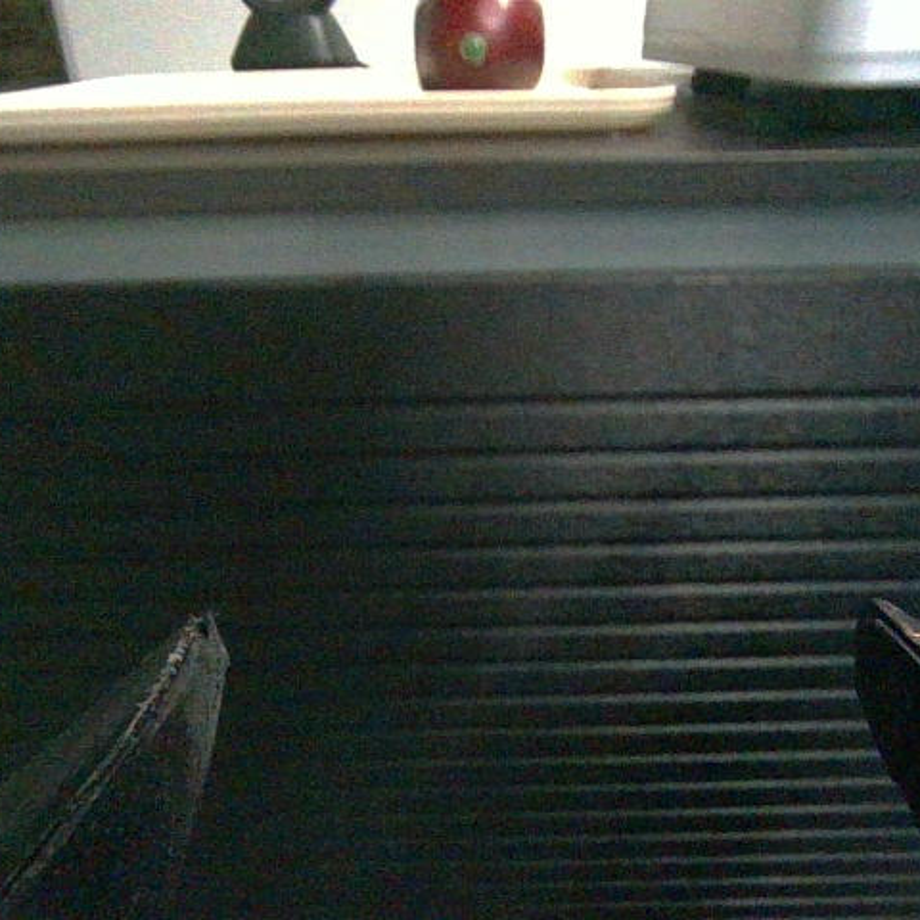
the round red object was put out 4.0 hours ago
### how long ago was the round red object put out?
4.0 hours ago

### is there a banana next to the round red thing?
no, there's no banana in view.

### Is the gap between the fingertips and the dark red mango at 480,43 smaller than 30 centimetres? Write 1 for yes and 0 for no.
0

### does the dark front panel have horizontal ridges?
yes, it does

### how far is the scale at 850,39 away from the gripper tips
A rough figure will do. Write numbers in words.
Twenty-six centimetres

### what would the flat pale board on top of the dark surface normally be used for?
it's normally used for cutting or serving food on.

